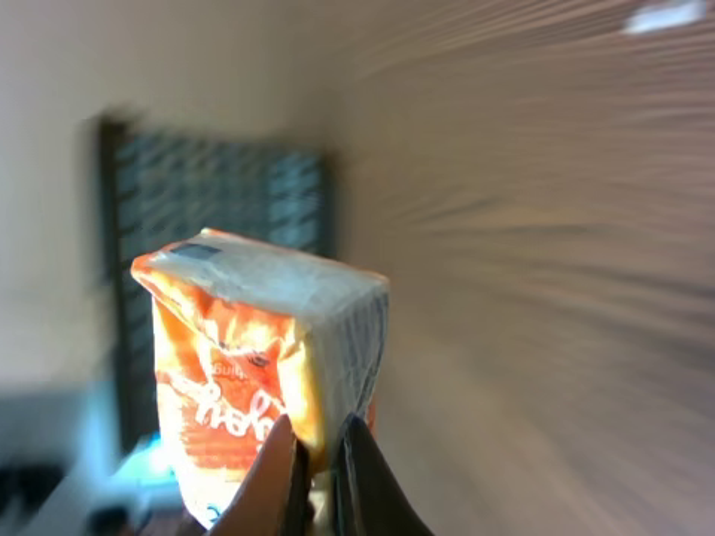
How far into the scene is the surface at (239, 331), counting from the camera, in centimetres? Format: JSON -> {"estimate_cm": 8.6}
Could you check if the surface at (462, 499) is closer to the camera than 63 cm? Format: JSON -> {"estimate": true}
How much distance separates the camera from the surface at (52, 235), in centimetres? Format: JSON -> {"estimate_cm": 77.0}
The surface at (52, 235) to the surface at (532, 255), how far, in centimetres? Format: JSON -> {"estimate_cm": 78.8}
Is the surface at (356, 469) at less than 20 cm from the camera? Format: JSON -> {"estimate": true}
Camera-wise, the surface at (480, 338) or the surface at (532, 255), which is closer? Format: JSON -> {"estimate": "surface at (532, 255)"}
